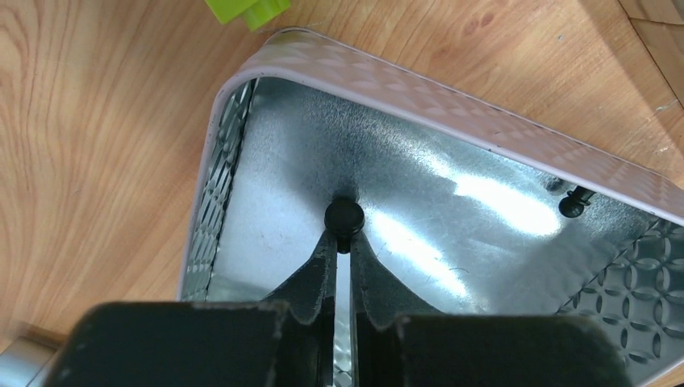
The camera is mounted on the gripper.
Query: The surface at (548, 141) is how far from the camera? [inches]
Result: 4.0
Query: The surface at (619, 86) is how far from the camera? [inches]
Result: 4.7
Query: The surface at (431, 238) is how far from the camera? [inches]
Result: 6.1
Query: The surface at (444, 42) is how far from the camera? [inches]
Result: 4.4
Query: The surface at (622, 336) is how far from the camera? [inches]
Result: 5.7
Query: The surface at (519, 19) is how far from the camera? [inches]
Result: 4.2
